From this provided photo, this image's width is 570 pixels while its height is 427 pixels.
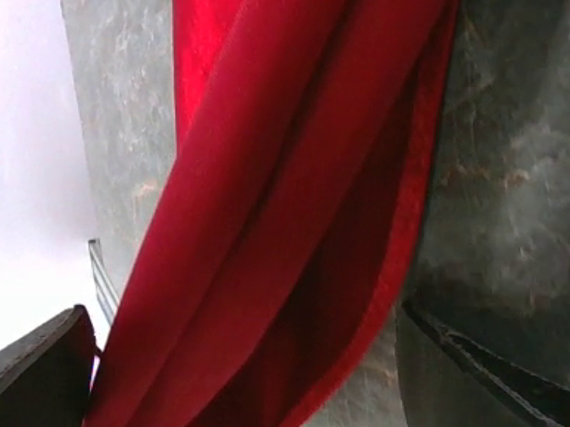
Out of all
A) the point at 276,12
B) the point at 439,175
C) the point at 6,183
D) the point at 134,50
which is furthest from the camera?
the point at 6,183

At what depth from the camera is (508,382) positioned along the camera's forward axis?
0.099m

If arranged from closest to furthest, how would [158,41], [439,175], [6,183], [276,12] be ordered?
1. [276,12]
2. [439,175]
3. [158,41]
4. [6,183]

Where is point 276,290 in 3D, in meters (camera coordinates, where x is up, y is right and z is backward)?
(-0.016, -0.002, -0.131)

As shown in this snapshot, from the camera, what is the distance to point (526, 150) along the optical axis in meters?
0.112

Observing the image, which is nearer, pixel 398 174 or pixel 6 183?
pixel 398 174

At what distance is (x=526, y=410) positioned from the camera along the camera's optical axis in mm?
88

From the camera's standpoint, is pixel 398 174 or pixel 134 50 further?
pixel 134 50

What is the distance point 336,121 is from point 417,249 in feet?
0.141

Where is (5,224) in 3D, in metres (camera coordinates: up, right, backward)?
(-0.012, -0.310, -0.688)

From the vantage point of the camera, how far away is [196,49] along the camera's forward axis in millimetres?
217

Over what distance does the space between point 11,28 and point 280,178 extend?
606mm

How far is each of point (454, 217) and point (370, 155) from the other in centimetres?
2.1

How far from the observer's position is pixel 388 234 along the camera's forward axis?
0.140m

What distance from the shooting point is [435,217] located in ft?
0.453

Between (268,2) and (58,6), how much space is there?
605mm

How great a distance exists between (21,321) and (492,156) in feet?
2.361

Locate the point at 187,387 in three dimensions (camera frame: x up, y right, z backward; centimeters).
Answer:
(-3.9, -2.2, -14.1)

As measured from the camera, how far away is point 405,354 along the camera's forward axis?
142 millimetres

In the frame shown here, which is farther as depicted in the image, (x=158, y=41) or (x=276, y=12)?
(x=158, y=41)

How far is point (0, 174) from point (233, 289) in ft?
2.028

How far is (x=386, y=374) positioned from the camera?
16.9 centimetres

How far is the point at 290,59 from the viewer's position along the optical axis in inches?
4.37
